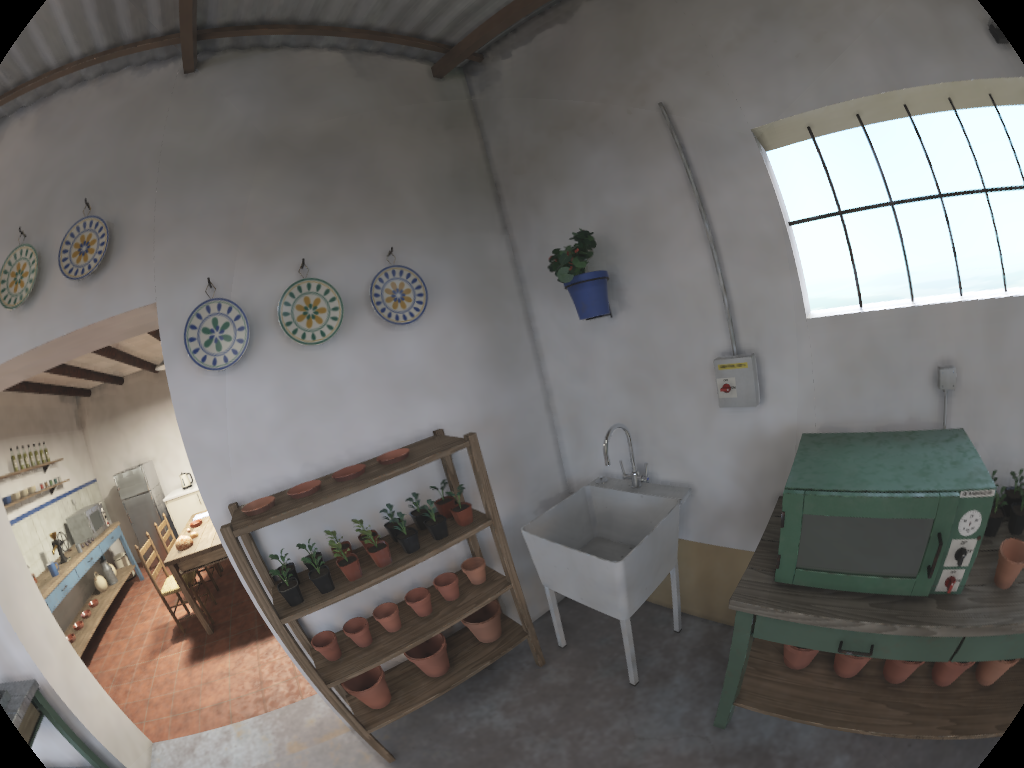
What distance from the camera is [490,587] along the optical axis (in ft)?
4.798

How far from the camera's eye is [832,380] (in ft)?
3.000

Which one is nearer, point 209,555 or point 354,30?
point 354,30

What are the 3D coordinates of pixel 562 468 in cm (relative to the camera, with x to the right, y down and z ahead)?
(30.2, 50.5, 212.3)

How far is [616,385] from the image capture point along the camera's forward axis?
1.686m

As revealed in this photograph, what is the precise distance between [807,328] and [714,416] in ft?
1.735

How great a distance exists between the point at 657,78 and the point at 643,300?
987mm

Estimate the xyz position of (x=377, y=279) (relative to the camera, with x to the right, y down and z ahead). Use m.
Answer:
(-0.579, -0.450, 1.451)

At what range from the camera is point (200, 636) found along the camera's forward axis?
1762 mm

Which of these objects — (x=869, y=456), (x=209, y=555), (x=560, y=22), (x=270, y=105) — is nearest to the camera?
(x=869, y=456)

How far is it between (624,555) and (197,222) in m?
2.445

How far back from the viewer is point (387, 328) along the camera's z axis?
4.980 ft

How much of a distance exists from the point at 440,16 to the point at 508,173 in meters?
1.058

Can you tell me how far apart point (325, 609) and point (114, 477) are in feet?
15.942

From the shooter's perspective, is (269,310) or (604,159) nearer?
(269,310)

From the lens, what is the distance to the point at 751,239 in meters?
1.025

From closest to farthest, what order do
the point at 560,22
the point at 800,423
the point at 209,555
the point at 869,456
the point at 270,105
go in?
1. the point at 869,456
2. the point at 800,423
3. the point at 270,105
4. the point at 560,22
5. the point at 209,555

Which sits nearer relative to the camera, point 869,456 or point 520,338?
point 869,456

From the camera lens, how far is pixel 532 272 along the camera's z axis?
1.909m

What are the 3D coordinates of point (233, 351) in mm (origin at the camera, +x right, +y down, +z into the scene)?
(-1040, -121, 1079)

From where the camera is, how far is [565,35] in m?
1.220

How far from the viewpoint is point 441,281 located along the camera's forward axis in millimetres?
1693

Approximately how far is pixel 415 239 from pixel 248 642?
316.8 centimetres
